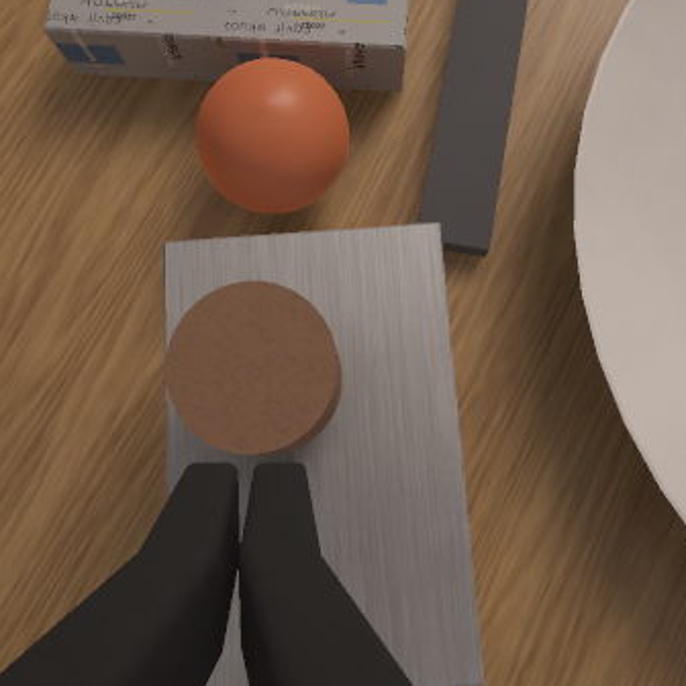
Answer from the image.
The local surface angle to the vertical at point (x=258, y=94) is 81°.
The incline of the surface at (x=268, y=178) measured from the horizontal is 54°.
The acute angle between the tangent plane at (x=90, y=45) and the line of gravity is 0°.
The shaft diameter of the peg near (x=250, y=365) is 29 mm.
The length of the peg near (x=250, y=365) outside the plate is 26 mm.
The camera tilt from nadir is 8°.
